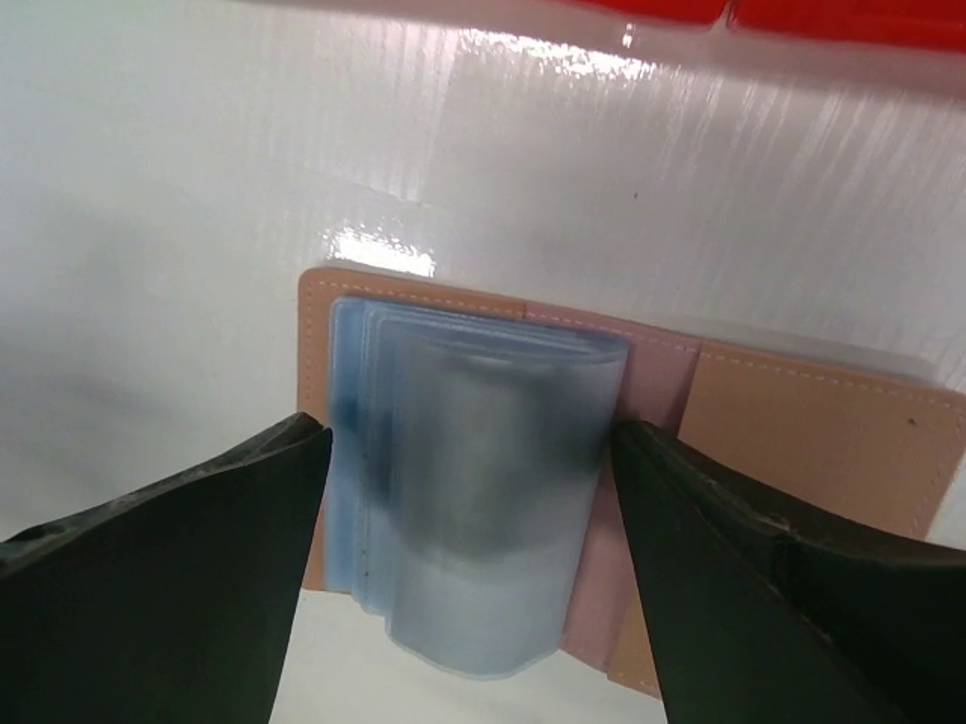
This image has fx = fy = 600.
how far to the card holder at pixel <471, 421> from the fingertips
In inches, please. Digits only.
0.6
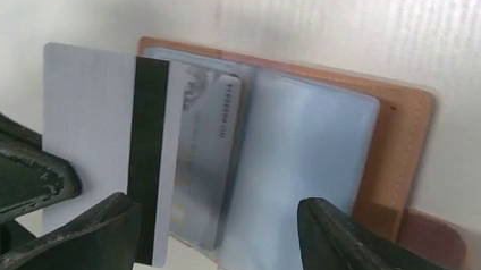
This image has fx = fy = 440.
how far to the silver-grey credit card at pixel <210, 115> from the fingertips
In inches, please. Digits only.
2.5
